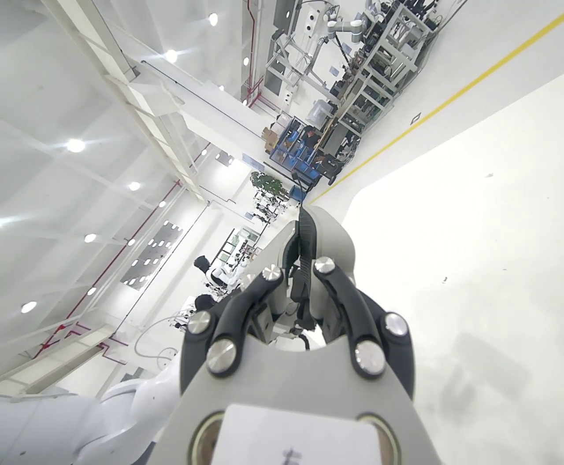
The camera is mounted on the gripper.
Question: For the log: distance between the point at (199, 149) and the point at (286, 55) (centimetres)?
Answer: 408.6 centimetres

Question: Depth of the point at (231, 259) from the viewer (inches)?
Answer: 250.8 inches

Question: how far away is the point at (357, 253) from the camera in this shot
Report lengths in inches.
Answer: 23.2 inches

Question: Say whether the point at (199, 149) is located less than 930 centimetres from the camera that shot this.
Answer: Yes

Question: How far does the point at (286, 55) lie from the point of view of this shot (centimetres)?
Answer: 382.4 centimetres

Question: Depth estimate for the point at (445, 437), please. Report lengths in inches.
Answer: 8.7 inches

